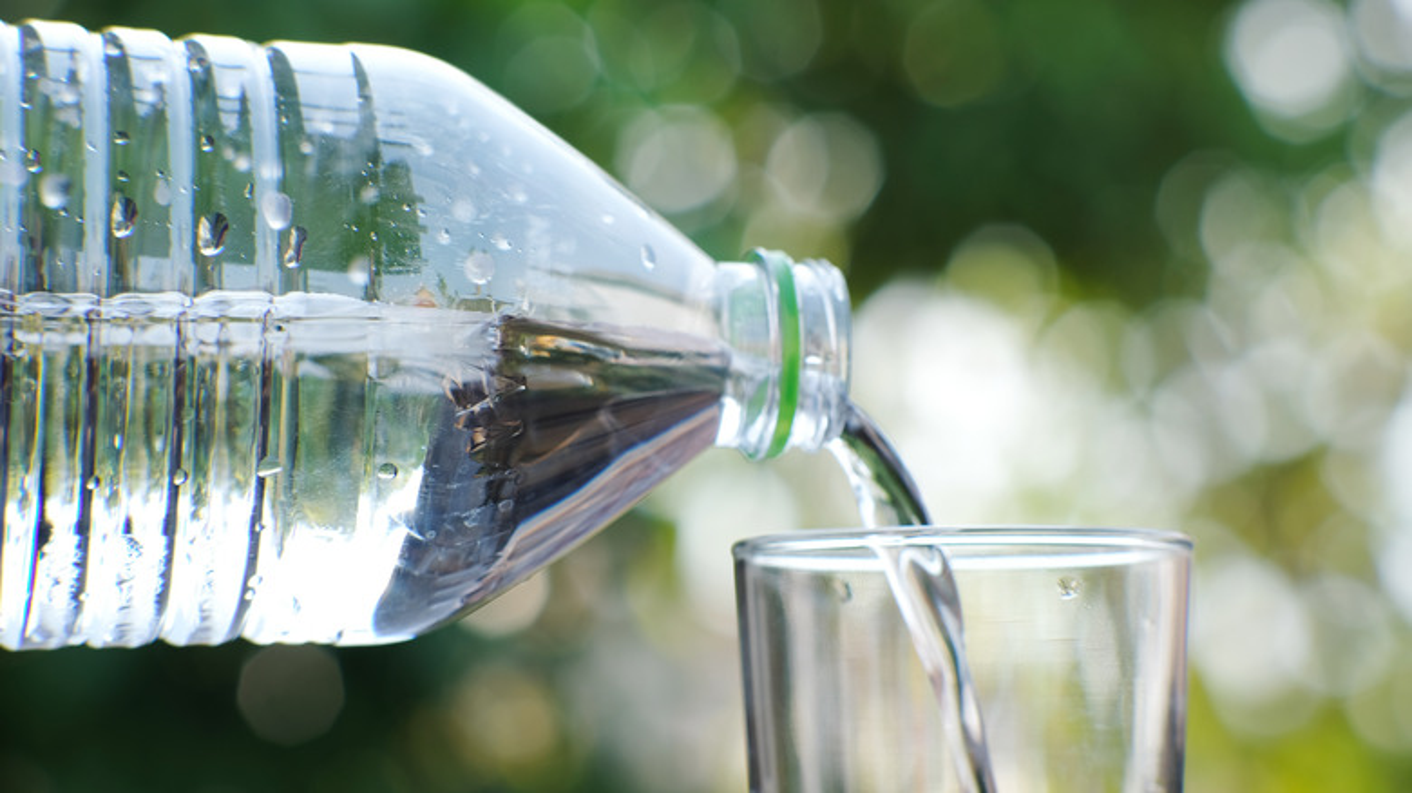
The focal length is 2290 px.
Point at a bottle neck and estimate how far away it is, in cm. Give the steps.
Location: (782, 353)
Edge pixels: (782, 254), (782, 451)
Size in pixels = 451 - 254 = 197 px
Physical size ≈ 3.0 cm
Depth = focal length · physical size / size in pixels = 2290 · 3.0 / 197 = 34.9 cm
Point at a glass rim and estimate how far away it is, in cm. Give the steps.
Location: (956, 540)
Edge pixels: (732, 547), (1188, 540)
Size in pixels = √((1188 - 732)² + (547 - 540)²) = 456 px
Physical size ≈ 6.1 cm
Depth = focal length · physical size / size in pixels = 2290 · 6.1 / 456 = 30.6 cm
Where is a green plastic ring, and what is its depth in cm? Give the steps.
Location: (786, 346)
Edge pixels: (782, 254), (782, 451)
Size in pixels = 451 - 254 = 197 px
Physical size ≈ 3.0 cm
Depth = focal length · physical size / size in pixels = 2290 · 3.0 / 197 = 34.9 cm
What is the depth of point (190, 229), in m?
0.337
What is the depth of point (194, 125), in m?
0.343
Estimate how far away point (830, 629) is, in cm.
30.3
